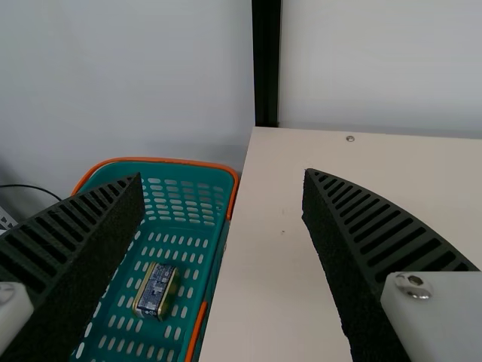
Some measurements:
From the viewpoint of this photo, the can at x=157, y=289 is 20.6 in away.
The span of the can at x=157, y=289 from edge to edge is 2.7 in.
